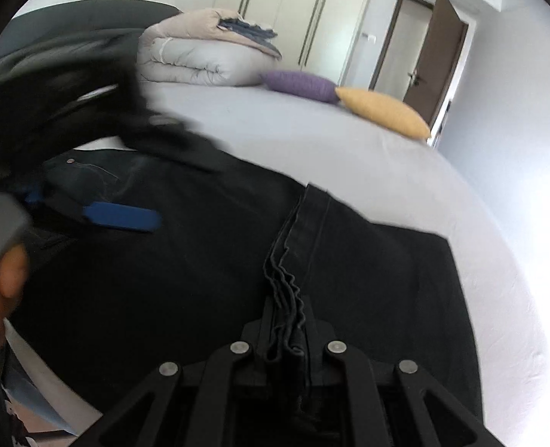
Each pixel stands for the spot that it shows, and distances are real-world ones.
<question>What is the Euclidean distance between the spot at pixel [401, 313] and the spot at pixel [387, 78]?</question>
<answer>The 3D distance between the spot at pixel [401, 313] and the spot at pixel [387, 78] comes to 338.2 cm.</answer>
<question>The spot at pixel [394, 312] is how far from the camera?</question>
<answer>By my estimate, the spot at pixel [394, 312] is 15.9 cm from the camera.</answer>
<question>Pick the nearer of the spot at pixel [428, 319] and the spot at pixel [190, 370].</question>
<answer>When the spot at pixel [428, 319] and the spot at pixel [190, 370] are compared by distance to the camera, the closer is the spot at pixel [190, 370].</answer>
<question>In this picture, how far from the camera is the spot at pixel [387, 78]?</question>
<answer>Relative to the camera, the spot at pixel [387, 78] sits at a depth of 244.9 cm.</answer>
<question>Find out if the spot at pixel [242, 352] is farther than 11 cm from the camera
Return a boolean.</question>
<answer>false</answer>
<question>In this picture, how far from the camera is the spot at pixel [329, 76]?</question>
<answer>Along the camera's viewing axis, the spot at pixel [329, 76] is 216.2 cm out.</answer>
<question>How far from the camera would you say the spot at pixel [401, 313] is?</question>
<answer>The range from the camera to the spot at pixel [401, 313] is 15.9 cm.</answer>
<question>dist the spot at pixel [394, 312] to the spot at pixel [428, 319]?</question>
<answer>From the spot at pixel [394, 312] to the spot at pixel [428, 319] it is 3.8 cm.</answer>
